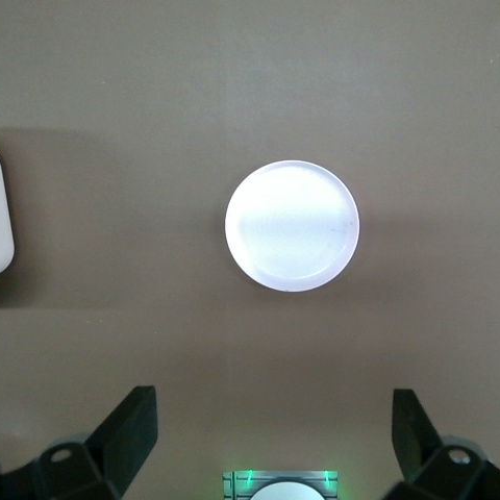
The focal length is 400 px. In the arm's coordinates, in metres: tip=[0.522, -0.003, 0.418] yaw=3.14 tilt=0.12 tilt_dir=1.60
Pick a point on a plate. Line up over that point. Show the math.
Plate: at (293, 214)
Going straight down, the gripper lands at: (294, 225)
Offset right in the picture ~ -0.001 m
Offset up in the picture ~ 0.017 m
Picture right, in the arm's axes = (cos(yaw), sin(yaw)) = (cos(3.14), sin(3.14)) = (-1.000, 0.002)
Picture up, in the arm's axes = (-sin(yaw), cos(yaw)) = (-0.002, -1.000)
Move = offset right * picture right + offset up * picture up = -0.001 * (-1.000, 0.002) + 0.017 * (-0.002, -1.000) = (0.001, -0.017) m
Goal = tip + move = (0.522, -0.003) + (0.001, -0.017) = (0.523, -0.020) m
Length of the move = sqrt(0.001**2 + (-0.017)**2) = 0.017 m
Lined up already (within 0.02 m)? 0.017 < 0.02, so yes
